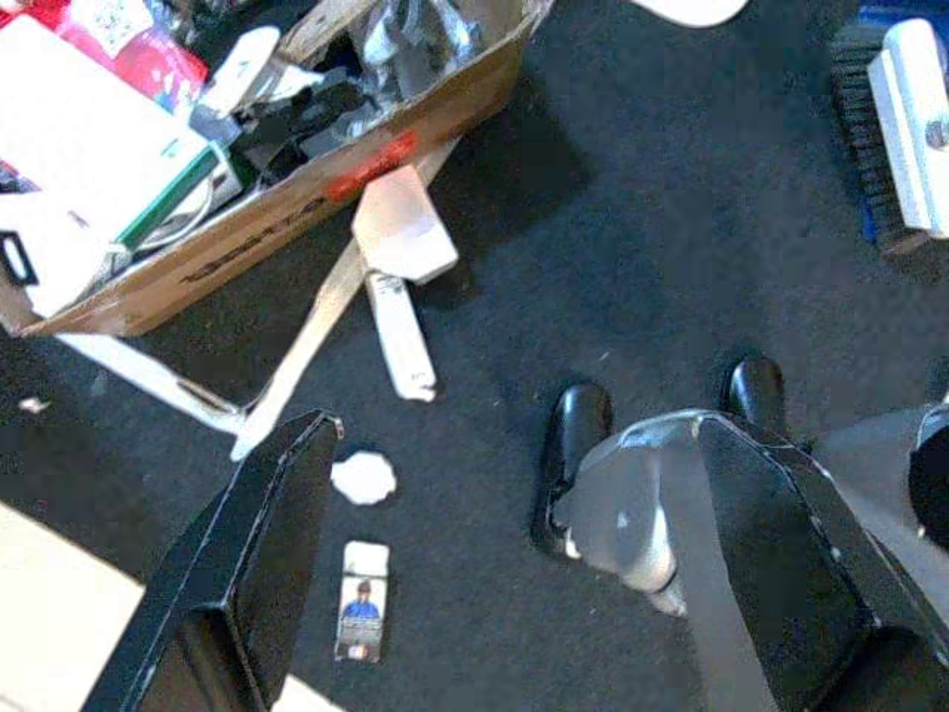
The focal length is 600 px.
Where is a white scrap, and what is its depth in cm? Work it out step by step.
Location: (364, 478)
Opposite edges: (339, 490), (390, 466)
Size in the image = sqrt((390 - 339)^2 + (490 - 466)^2) = 56 px
True size ≈ 5.9 cm
Depth = focal length * true size / size in the image = 600 * 5.9 / 56 = 63.2 cm
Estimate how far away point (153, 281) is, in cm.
49.9
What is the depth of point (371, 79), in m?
0.564
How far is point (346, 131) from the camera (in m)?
0.553
